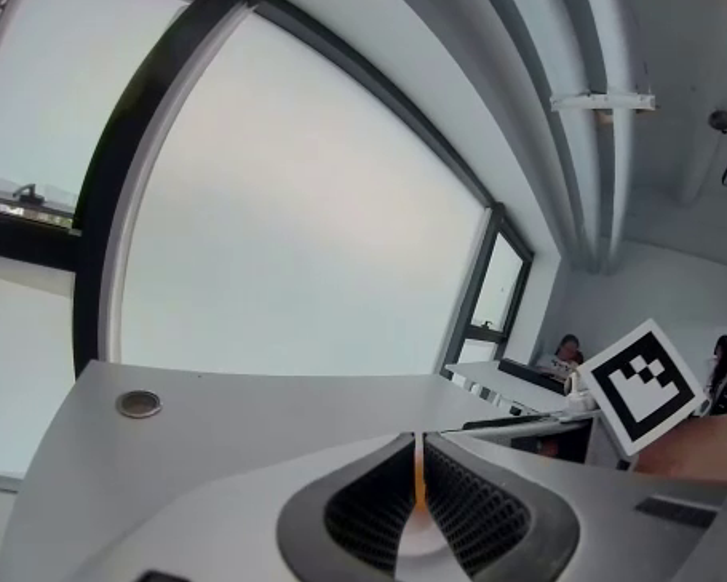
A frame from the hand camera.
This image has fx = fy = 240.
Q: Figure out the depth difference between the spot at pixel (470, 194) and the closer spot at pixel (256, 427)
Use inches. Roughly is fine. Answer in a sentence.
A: The spot at pixel (470, 194) is farther by 39 inches.
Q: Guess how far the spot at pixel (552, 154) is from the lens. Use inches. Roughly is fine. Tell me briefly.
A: Depth: 38 inches.
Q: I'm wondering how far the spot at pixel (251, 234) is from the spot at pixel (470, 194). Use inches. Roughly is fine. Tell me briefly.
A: Just about 46 inches.
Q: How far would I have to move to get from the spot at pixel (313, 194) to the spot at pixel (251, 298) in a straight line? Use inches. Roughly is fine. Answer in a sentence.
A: It comes to 16 inches.
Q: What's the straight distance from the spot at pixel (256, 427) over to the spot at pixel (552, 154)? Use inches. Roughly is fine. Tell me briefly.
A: Around 64 inches.
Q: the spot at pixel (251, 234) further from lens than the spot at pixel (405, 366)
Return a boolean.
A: false
